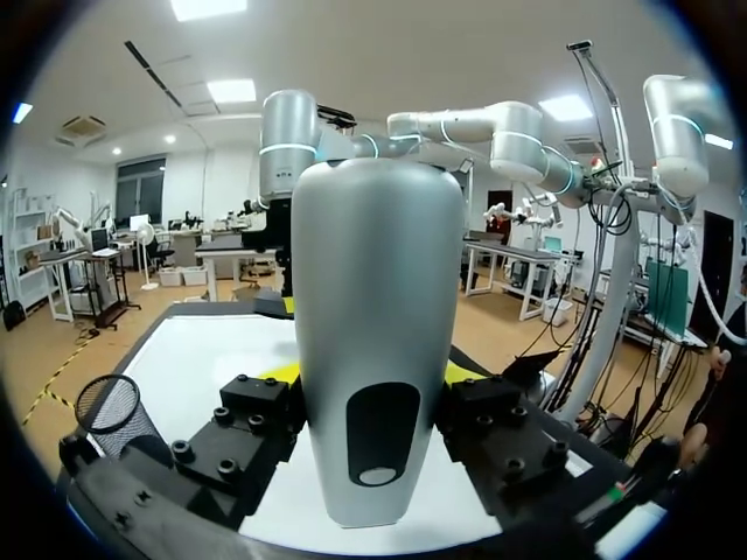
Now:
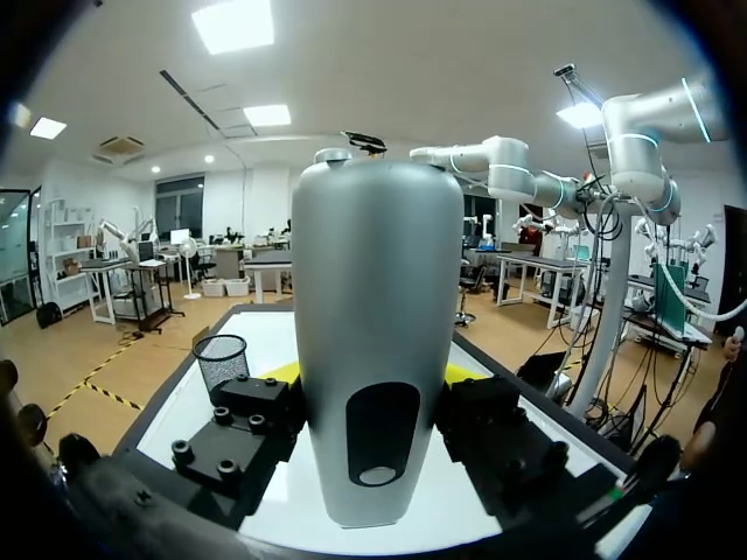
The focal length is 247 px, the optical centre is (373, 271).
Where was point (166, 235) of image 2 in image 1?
[125, 221]
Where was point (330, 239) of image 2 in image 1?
moved
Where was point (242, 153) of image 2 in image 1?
[204, 132]
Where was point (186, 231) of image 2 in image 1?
[145, 217]
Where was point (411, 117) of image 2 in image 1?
[383, 97]
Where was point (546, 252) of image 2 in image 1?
[515, 242]
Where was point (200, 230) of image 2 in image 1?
[159, 215]
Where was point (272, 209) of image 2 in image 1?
[232, 191]
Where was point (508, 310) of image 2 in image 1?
[477, 300]
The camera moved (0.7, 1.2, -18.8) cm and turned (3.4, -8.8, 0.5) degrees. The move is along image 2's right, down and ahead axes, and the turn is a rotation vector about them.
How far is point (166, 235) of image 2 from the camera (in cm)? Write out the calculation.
Same point in image 1: (125, 221)
Lens distortion: too large to triangulate
Depth: about 446.7 cm
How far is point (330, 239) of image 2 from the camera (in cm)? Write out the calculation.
Same point in image 1: it moved, so can't triangulate
Depth: about 6.5 cm
